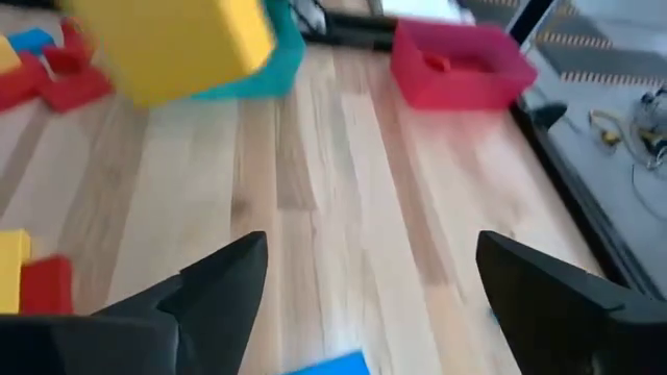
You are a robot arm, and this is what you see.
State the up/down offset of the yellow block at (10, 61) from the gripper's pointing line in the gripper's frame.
5.7 centimetres up
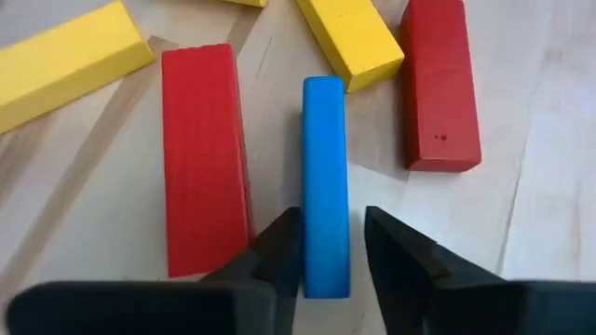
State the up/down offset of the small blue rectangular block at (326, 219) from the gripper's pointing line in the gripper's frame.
0.8 centimetres up
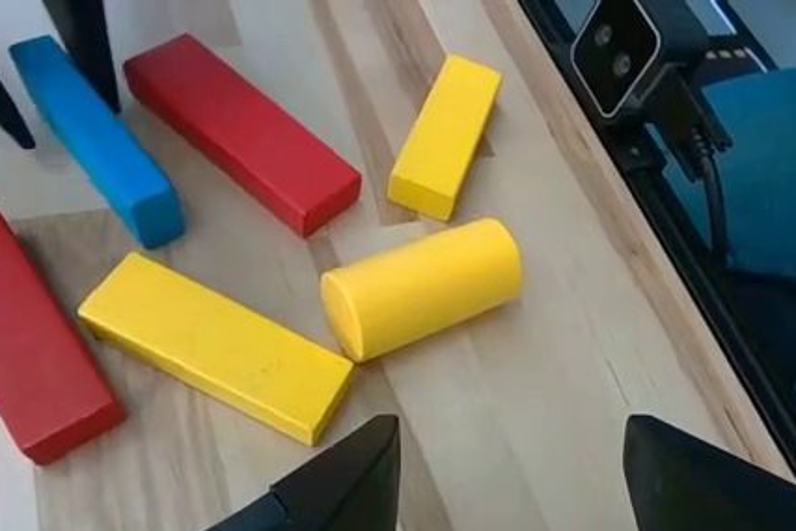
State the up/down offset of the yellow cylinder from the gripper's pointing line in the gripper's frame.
0.8 centimetres up
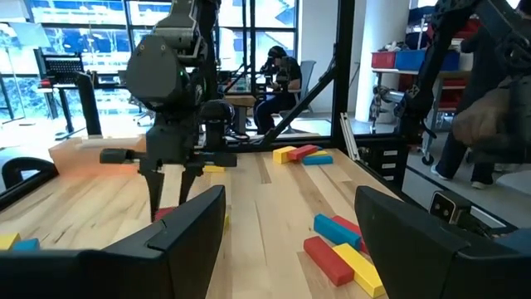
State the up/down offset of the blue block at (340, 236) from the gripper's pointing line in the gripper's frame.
17.9 centimetres down
